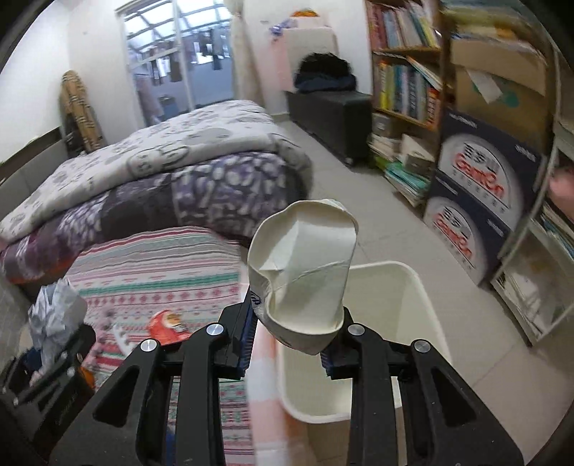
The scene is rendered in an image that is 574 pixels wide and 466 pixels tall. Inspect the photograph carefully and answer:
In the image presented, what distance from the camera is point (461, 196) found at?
55.1 cm

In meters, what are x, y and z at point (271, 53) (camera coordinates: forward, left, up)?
(1.747, 0.169, 1.907)

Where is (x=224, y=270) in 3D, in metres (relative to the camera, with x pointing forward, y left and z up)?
(0.366, 0.109, -0.063)

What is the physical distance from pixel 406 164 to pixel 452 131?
26.8cm

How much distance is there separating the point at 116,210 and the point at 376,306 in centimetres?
67.2

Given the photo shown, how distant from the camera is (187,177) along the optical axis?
19.40 inches

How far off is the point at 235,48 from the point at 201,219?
2181 mm

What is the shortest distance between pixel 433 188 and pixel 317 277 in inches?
32.48

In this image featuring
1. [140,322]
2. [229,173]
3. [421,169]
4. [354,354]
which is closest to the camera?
[354,354]

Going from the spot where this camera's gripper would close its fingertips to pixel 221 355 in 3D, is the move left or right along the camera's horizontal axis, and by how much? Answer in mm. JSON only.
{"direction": "left", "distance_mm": 25}

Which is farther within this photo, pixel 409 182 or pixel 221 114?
pixel 221 114

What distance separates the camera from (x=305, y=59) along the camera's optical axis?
1.421 metres

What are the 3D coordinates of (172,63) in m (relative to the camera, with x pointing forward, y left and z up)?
(1.660, 1.288, 1.916)

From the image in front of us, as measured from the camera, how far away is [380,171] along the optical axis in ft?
3.763

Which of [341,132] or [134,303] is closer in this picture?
[134,303]

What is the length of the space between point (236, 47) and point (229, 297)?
2405 millimetres

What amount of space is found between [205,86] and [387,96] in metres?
2.070

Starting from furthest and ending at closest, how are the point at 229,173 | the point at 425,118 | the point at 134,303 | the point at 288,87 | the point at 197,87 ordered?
the point at 197,87 > the point at 288,87 > the point at 425,118 > the point at 229,173 > the point at 134,303

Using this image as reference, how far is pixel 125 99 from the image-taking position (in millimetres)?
1689

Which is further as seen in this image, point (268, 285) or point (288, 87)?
point (288, 87)

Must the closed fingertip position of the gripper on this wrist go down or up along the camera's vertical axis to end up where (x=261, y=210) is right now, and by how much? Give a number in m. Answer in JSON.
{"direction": "up", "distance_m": 0.089}

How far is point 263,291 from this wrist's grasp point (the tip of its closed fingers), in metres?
0.049

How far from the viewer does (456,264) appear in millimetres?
613

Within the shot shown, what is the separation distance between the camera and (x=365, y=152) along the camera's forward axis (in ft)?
3.732

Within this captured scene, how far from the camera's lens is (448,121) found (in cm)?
50.9

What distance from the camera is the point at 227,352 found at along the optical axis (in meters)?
0.069

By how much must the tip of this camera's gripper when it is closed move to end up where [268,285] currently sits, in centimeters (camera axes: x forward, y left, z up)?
(-4.7, 0.8, 1.7)
